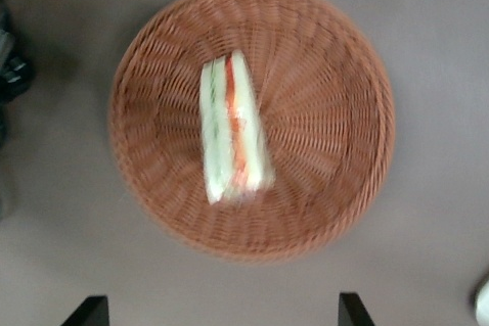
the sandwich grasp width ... 5.7cm.
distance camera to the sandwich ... 36.3cm.
